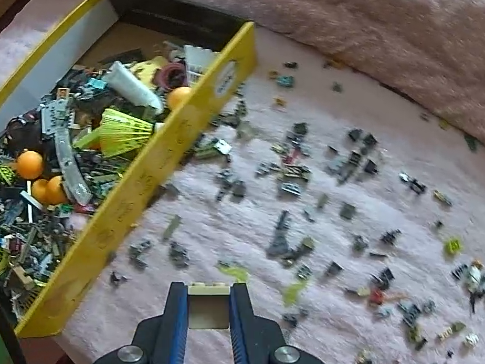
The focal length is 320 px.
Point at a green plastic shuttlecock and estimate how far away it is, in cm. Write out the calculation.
Location: (123, 133)
Opposite edges: (114, 155), (130, 115)
Size in the image = sqrt((130 - 114)^2 + (155 - 115)^2) = 43 px
Physical size: about 5.1 cm
Distance from the camera = focal length * physical size / size in the image = 320 * 5.1 / 43 = 38.0 cm
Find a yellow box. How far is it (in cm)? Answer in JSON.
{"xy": [91, 20], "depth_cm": 48.6}
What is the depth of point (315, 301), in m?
0.322
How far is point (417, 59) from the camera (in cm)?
33.5
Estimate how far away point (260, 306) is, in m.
0.333
